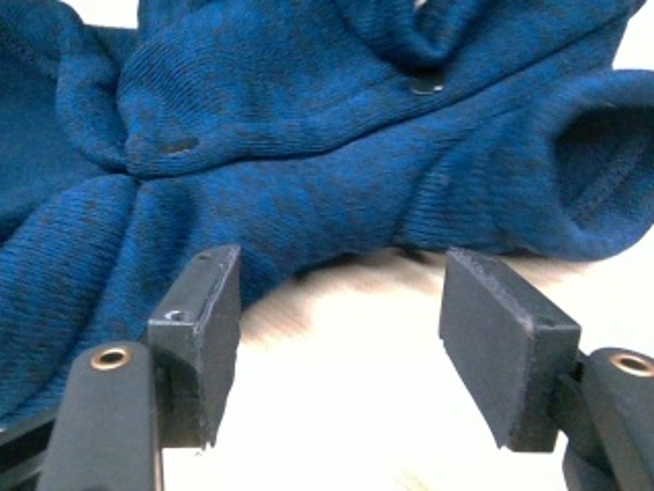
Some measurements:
Is the spot at (614, 179) more than 24 centimeters from where the picture was taken? (yes/no) -> No
What is the Euclidean distance between the spot at (113, 258) and the spot at (614, 179)? -> Around 14.4 centimeters
Depth estimate for the spot at (113, 258), please. -> Around 12.0 centimeters
Distance, the spot at (548, 232) to the spot at (381, 76)? -> Around 8.5 centimeters
Distance of the spot at (381, 76) from the lens? -> Around 16.4 centimeters
Find the distance between the spot at (548, 232) and the camera. -> Around 11.5 centimeters
From the spot at (377, 189), how far is the spot at (111, 21)? -> Around 20.1 centimeters
Report the depth value at the spot at (313, 344). -> Around 13.2 centimeters
